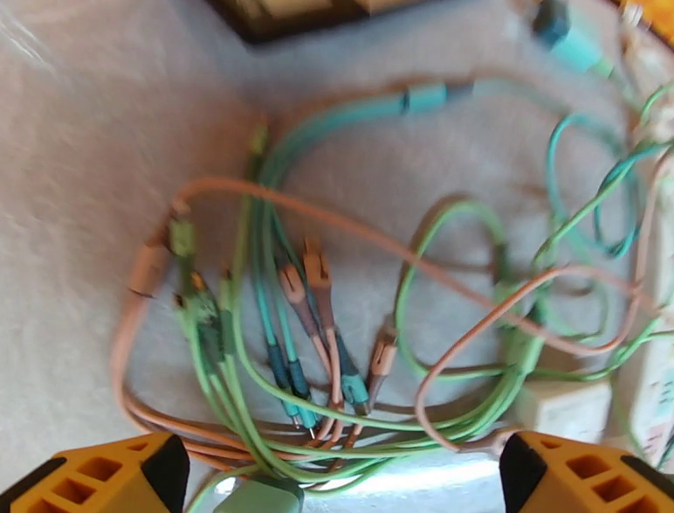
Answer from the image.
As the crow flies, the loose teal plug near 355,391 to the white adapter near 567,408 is 4.2 inches.
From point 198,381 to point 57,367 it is 3.4 inches.
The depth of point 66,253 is 5.7 inches.
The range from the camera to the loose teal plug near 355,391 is 6.1 inches.
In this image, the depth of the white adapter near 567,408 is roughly 5.6 inches.
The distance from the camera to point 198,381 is 6.0 inches.
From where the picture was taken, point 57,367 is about 5.6 inches away.
